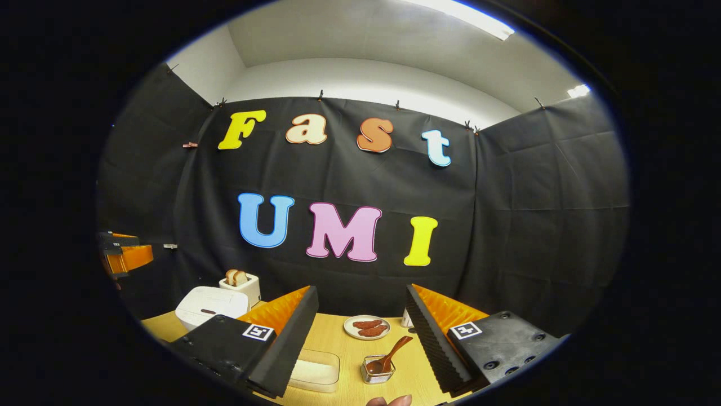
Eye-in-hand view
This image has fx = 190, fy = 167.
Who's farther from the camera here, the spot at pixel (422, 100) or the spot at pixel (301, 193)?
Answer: The spot at pixel (422, 100).
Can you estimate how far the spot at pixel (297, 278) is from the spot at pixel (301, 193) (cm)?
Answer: 50.8 cm.
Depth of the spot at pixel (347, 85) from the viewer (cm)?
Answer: 111.1 cm.
